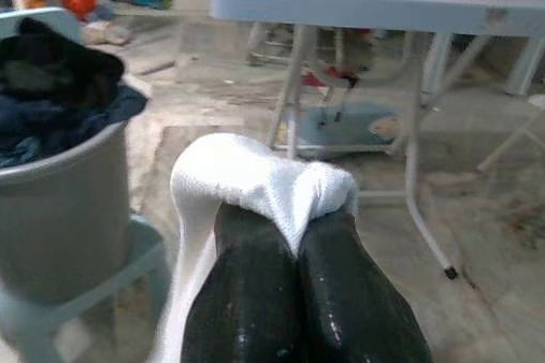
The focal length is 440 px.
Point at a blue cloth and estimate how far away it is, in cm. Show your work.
Location: (5, 131)
Opposite edges: (12, 97), (32, 160)
Size in the image = sqrt((32 - 12)^2 + (160 - 97)^2) = 66 px
Real size ≈ 8.0 cm
Depth = focal length * real size / size in the image = 440 * 8.0 / 66 = 53.3 cm
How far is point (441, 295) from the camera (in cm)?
110.4
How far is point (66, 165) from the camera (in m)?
0.502
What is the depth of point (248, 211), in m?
0.078
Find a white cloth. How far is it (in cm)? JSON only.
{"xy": [230, 169], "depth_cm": 8.8}
